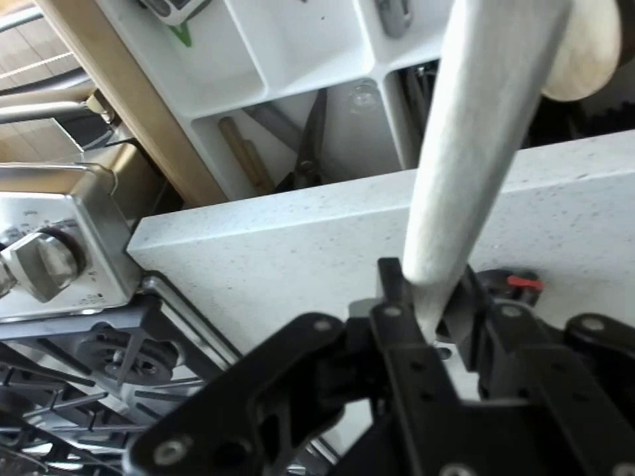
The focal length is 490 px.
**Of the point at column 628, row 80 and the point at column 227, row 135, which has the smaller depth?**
the point at column 628, row 80

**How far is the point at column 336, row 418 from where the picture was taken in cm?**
~12.3cm

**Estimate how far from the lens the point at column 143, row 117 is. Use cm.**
~40.9cm

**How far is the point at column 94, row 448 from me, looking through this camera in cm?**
~79.0cm

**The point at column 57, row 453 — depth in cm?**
~85.4cm

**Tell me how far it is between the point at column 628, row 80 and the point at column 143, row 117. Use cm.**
~38.5cm

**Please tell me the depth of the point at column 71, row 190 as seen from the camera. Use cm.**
~38.8cm

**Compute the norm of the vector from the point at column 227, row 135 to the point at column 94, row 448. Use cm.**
~59.6cm

